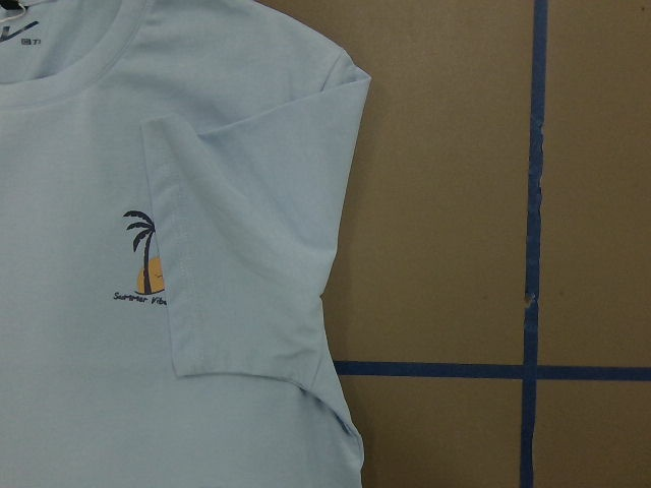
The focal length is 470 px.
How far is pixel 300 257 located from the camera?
332mm

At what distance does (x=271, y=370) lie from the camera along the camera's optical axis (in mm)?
328

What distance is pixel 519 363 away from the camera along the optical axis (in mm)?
333

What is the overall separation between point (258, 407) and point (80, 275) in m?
0.155

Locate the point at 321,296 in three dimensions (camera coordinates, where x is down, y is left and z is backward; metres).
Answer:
(0.038, 0.004, -0.335)

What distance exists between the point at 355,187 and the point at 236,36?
13.8cm

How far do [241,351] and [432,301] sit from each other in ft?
0.456

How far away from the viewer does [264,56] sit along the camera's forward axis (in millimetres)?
336

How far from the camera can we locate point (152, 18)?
0.335m

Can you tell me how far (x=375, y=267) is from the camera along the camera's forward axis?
0.334 meters

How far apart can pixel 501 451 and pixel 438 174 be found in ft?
0.661

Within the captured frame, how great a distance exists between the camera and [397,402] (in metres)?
0.332

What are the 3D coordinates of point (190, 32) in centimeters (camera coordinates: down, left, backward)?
(-15.0, 9.7, -33.5)

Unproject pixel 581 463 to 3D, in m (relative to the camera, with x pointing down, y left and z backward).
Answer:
(0.157, -0.180, -0.332)

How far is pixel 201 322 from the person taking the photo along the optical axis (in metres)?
0.329

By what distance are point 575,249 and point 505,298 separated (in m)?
0.062

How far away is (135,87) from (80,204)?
0.091m

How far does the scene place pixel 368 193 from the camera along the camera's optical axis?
336mm
